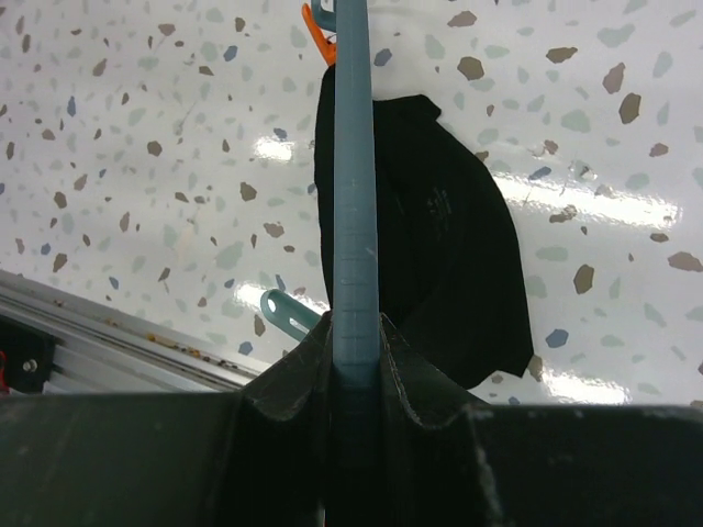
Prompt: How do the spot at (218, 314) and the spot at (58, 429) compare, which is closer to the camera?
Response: spot at (58, 429)

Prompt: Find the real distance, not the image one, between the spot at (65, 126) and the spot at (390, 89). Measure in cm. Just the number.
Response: 35.9

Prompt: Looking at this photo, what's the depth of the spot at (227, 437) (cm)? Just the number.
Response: 3.6

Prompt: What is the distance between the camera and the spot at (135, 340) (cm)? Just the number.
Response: 43.2

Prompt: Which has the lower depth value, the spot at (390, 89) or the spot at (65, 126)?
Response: spot at (390, 89)

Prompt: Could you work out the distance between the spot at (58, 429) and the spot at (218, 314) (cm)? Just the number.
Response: 38.2

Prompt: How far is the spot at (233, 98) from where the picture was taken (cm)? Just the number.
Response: 38.9

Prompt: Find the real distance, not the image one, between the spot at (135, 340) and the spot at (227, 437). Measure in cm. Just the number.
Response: 45.5

